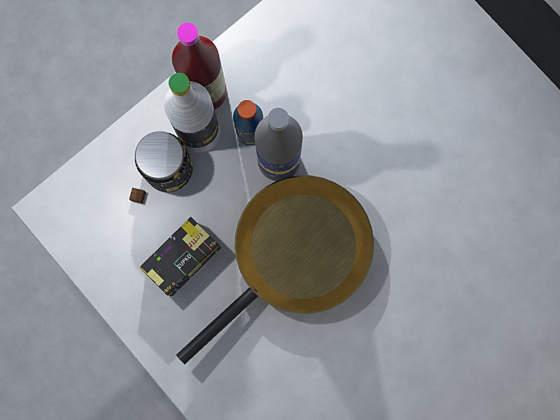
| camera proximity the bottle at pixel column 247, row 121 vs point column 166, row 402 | the bottle at pixel column 247, row 121 |
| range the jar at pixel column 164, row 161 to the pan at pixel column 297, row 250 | 28 cm |
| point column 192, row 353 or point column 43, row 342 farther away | point column 43, row 342 |
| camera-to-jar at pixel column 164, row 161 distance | 136 cm |
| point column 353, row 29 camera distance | 152 cm |
